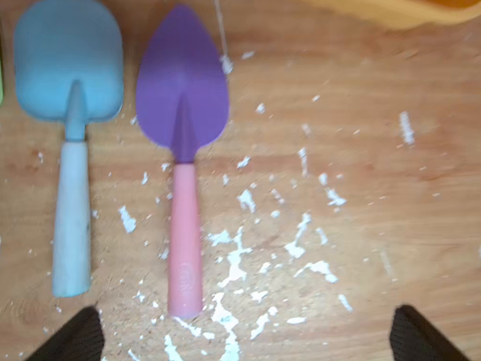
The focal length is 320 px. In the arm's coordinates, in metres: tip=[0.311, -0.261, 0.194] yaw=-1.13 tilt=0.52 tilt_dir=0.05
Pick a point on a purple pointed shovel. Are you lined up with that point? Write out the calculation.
Purple pointed shovel: at (183, 98)
Spot straight below the gripper: (201, 213)
Gap right in the image ≈ -0.014 m
Gap up in the image ≈ 0.084 m
Image right, in the arm's axes = (cos(yaw), sin(yaw)) = (cos(-1.13), sin(-1.13)) = (0.427, -0.904)
Image up, in the arm's axes = (-sin(yaw), cos(yaw)) = (0.904, 0.427)
Move = gap right · image right + gap up · image up = -0.014 · (0.427, -0.904) + 0.084 · (0.904, 0.427) = (0.070, 0.049) m
Goal = tip + move = (0.311, -0.261) + (0.070, 0.049) = (0.381, -0.212) m
Distance to move = √(0.070² + 0.049²) = 0.085 m
Lined up (within 0.02 m)? 0.085 ≥ 0.02, so no
